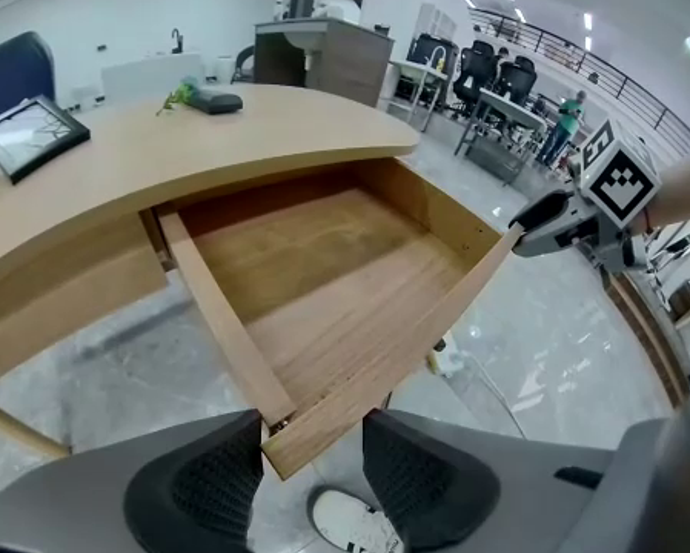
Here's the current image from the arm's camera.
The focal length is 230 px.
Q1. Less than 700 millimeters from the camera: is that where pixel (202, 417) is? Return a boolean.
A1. true

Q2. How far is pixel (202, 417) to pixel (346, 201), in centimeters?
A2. Around 48.6 centimeters, point to point.

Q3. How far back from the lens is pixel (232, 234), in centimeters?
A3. Roughly 19.2 centimeters from the viewpoint.

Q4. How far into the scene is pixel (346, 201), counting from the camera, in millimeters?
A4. Maybe 279 millimeters.

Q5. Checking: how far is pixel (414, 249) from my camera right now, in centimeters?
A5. The depth is 24.5 centimeters.

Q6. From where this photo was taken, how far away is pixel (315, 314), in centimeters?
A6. Approximately 16.3 centimeters.

